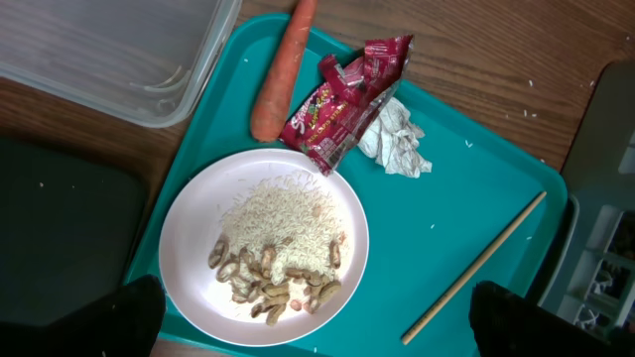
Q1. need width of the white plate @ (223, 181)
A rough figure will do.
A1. Around 7 inches

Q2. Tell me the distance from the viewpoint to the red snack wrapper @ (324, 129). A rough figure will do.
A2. Around 11 inches

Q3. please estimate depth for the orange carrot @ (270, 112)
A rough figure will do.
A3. Around 10 inches

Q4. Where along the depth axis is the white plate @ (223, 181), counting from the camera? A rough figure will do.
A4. Around 11 inches

